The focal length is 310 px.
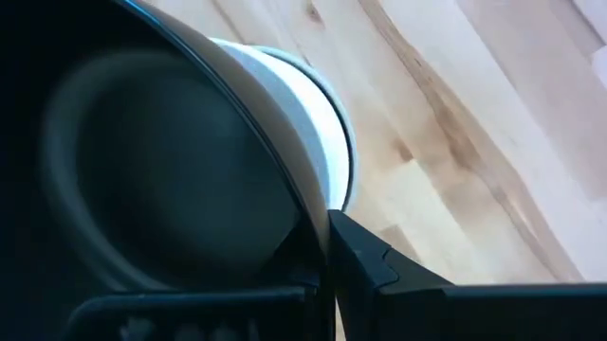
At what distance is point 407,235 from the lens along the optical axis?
282mm

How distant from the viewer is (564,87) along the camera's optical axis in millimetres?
221

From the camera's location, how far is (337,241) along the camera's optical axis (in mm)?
87

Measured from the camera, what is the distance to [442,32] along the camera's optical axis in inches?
9.47

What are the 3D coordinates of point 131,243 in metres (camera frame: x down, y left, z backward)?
(0.036, 0.084, -0.151)

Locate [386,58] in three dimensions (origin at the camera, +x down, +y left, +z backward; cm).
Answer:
(-9.4, -7.0, -25.8)

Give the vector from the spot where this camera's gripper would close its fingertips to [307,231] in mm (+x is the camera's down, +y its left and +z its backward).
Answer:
(-3, 9, 31)

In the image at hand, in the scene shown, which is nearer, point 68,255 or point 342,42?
point 68,255

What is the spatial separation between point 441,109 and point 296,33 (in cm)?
14.4

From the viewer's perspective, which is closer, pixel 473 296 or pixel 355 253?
pixel 473 296

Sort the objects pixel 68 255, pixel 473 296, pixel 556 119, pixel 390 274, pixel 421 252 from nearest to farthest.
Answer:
pixel 473 296
pixel 390 274
pixel 68 255
pixel 556 119
pixel 421 252

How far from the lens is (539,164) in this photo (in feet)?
0.78

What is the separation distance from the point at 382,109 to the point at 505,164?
4.19 inches

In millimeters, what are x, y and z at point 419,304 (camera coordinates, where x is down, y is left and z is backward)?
(20, -18, -46)

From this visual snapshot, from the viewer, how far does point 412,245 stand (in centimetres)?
28.3

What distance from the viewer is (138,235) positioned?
150mm

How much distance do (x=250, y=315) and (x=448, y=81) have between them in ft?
0.85

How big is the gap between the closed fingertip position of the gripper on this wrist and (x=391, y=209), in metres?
0.19

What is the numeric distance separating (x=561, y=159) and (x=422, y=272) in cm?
24.0

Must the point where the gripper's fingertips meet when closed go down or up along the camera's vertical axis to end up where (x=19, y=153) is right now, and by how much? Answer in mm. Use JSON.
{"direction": "up", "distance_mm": 26}

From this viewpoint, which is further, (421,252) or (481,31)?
(421,252)

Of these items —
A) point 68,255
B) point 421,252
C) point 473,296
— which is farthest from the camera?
point 421,252

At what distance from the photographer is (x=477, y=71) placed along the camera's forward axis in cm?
23.8

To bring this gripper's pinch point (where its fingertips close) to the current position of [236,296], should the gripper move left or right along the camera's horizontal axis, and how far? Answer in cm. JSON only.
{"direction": "left", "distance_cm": 1.8}

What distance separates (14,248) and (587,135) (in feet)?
1.16

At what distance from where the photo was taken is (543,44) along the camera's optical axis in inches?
8.68

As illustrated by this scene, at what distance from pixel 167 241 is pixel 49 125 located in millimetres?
74
